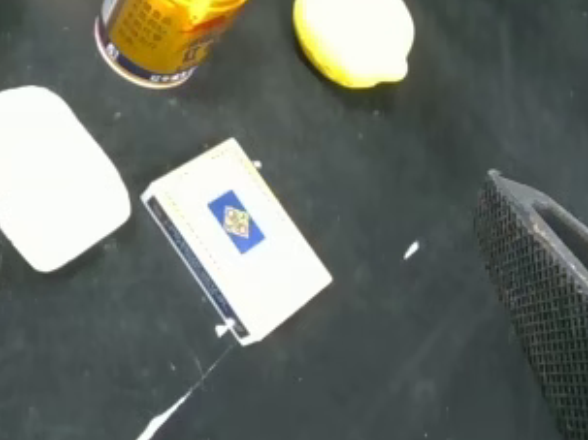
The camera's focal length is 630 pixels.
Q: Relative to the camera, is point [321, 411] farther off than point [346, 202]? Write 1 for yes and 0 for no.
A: 0
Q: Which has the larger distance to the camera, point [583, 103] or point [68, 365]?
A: For point [583, 103] versus point [68, 365], the deeper object is point [583, 103].
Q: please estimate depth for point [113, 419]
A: The camera sees point [113, 419] at a depth of 27.3 cm.
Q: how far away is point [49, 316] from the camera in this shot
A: The distance from the camera to point [49, 316] is 27.3 cm.
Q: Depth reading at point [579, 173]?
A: Point [579, 173] is at a depth of 54.3 cm.
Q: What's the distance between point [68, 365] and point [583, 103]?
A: From point [68, 365] to point [583, 103] it is 49.4 cm.
